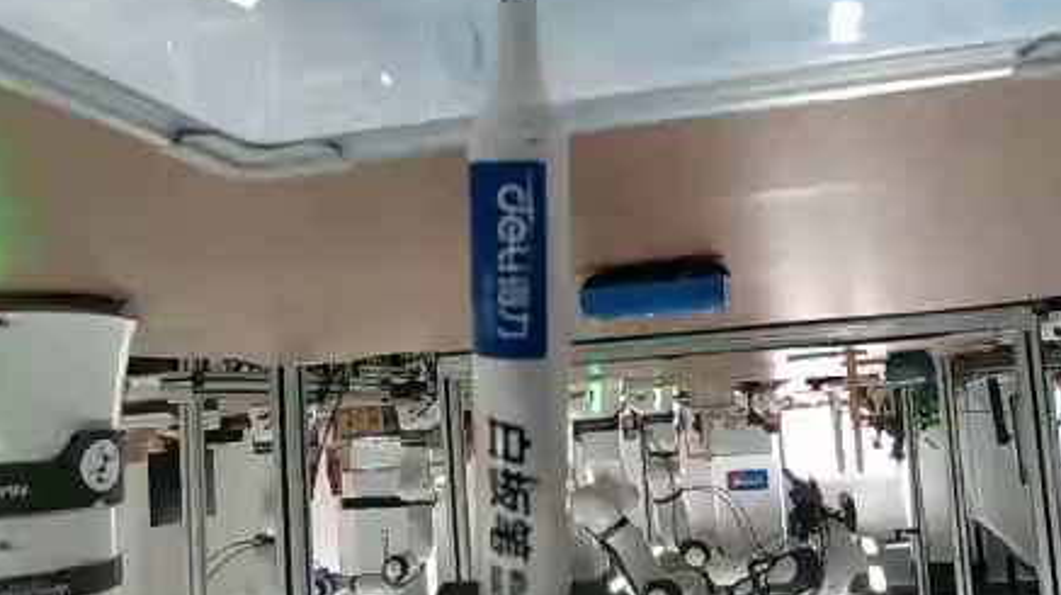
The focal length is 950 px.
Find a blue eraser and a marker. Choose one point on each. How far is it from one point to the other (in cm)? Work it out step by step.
Blue eraser: pixel (685, 287), depth: about 66.2 cm
Marker: pixel (518, 168), depth: about 12.8 cm
Gap in the image plane: about 8.3 cm
Depth gap = 66.2 - 12.8 = 53.4 cm
Distance = sqrt(gap in the image plane^2 + depth gap^2) = sqrt(8.3^2 + 53.4^2) = 54.0 cm
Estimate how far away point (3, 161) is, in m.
0.32
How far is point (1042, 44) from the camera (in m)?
0.26
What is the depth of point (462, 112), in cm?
28.8
